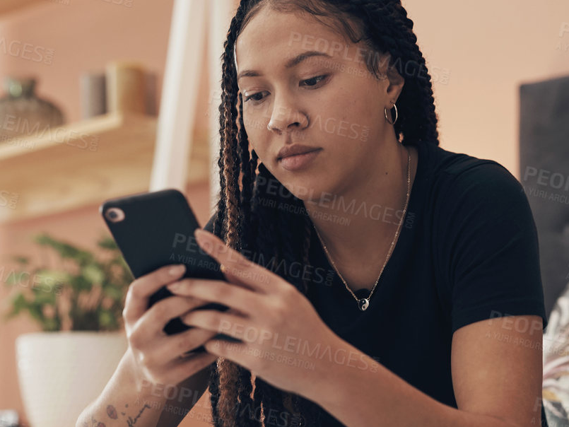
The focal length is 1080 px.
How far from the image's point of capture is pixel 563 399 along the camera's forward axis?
4.55 ft

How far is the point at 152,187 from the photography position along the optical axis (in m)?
2.10

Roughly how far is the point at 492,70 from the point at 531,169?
230 millimetres

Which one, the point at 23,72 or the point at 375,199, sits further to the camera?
the point at 23,72

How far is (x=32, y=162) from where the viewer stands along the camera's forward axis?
234 centimetres

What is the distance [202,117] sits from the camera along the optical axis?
2280mm

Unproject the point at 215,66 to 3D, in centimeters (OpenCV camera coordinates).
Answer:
(-14, -30, 221)

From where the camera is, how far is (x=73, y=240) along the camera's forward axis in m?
2.53

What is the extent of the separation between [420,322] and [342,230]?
16cm

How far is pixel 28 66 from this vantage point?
2703 mm

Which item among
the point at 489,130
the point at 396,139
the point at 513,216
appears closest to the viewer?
the point at 513,216

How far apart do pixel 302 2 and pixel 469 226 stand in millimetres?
304

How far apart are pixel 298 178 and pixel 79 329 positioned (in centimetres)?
105

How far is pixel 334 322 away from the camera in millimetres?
1196

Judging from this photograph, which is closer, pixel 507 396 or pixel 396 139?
pixel 507 396

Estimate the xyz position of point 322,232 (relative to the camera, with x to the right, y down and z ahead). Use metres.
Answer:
(0.04, 0.02, 1.27)

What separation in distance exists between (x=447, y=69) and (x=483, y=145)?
16 centimetres

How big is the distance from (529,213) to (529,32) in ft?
2.88

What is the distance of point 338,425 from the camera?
3.85 feet

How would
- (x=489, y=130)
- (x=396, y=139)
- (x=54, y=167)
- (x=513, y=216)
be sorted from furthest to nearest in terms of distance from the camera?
(x=54, y=167) → (x=489, y=130) → (x=396, y=139) → (x=513, y=216)

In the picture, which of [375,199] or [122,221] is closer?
[122,221]

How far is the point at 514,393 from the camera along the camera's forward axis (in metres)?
0.98

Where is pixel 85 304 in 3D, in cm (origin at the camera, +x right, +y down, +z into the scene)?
(-39, 18, 209)
